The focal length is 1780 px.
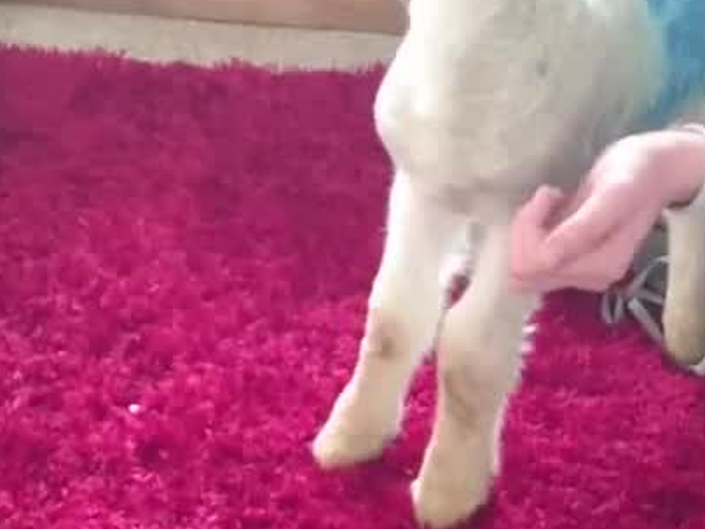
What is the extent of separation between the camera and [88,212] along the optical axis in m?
1.47

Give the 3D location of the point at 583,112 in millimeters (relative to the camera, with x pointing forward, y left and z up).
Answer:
(1036, -135, 89)

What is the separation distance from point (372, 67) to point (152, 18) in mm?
254

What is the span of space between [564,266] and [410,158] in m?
0.14

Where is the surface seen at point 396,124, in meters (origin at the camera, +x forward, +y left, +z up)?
(1.04, -0.03, 0.08)

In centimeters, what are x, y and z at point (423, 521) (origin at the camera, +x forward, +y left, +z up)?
(115, -5, -16)

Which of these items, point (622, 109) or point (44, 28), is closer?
point (622, 109)

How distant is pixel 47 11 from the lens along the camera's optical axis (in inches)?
72.2

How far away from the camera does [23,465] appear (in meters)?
1.21

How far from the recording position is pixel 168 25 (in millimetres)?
1817

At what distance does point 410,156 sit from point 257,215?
1.46 feet

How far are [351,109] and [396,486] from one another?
0.53 m

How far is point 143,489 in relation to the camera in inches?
46.9

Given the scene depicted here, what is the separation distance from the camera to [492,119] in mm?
1006

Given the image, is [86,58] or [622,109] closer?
[622,109]

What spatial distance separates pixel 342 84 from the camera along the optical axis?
1.67 metres

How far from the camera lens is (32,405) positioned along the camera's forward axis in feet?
4.15

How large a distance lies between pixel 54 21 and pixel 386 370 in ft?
2.55

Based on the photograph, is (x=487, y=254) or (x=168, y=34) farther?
(x=168, y=34)

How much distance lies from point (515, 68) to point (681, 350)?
383 mm

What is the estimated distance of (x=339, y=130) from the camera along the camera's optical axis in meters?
1.60
